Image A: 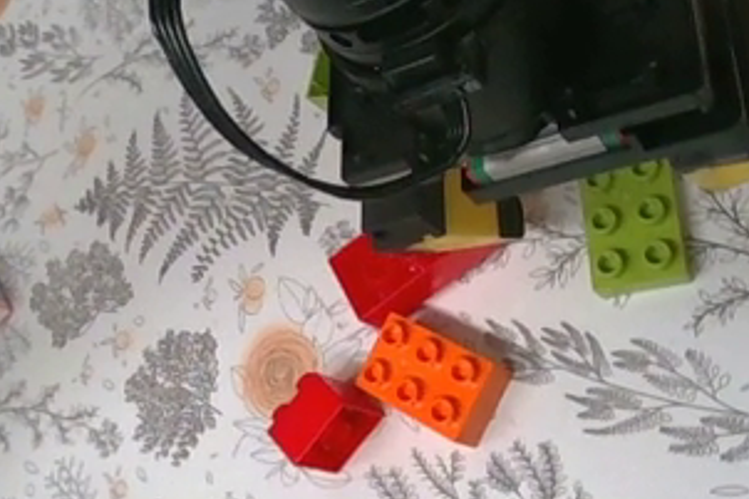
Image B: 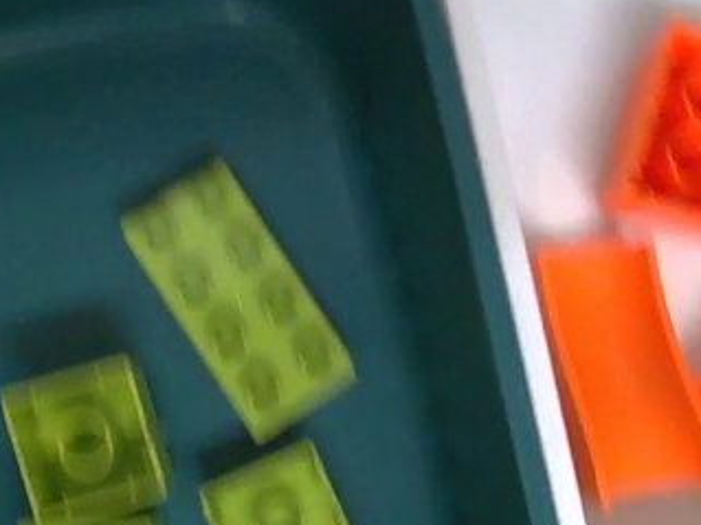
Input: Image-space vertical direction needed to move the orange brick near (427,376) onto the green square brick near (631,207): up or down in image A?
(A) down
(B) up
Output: B
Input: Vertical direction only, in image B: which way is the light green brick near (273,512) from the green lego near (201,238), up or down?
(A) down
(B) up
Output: A
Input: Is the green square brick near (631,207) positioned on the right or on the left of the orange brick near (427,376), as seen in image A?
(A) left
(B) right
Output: B
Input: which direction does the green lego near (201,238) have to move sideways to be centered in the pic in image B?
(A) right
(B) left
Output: A
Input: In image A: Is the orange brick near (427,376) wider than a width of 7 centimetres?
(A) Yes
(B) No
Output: B
